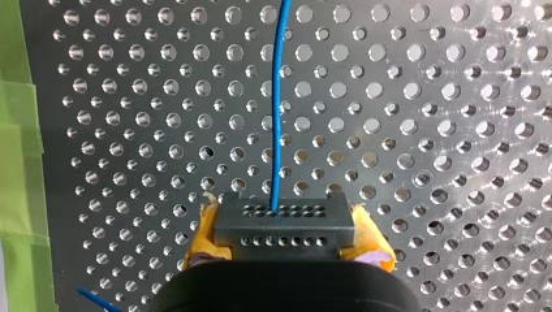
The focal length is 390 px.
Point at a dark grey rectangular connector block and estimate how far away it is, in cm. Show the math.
Position in the image: (303, 232)
Edges: (215, 226), (353, 226)
Apparent size = 353 − 215 = 138 px
Real size ≈ 4.0 cm
Depth = focal length × real size ÷ apparent size = 390 × 4.0 ÷ 138 = 11.3 cm
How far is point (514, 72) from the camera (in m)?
0.207
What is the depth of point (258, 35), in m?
0.222
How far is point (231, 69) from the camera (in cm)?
22.9
